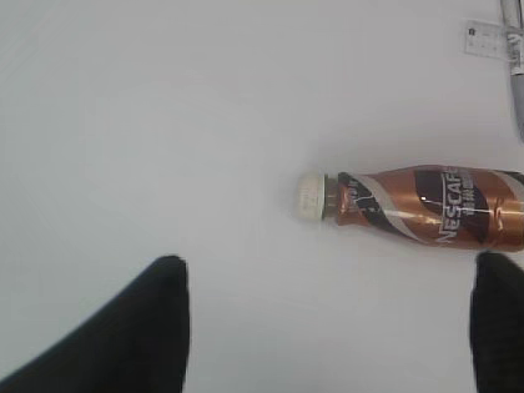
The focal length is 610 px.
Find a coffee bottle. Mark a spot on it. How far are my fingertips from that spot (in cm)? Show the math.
Where the fingertips would meet: at (331, 298), depth ~ 12.0 cm
Coffee bottle: at (424, 208), depth ~ 41.1 cm
Forward = object depth - fingertip depth = 41.1 - 12.0 = 29.1 cm
Right of the fingertips ~ 6.8 cm
Down from the fingertips ~ 1.7 cm
Distance = sqrt(forward**2 + right**2 + down**2) = sqrt(29.1**2 + 6.8**2 + 1.7**2) = 29.9 cm
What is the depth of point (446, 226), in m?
0.41
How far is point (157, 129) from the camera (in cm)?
45.1
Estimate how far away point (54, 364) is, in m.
0.08
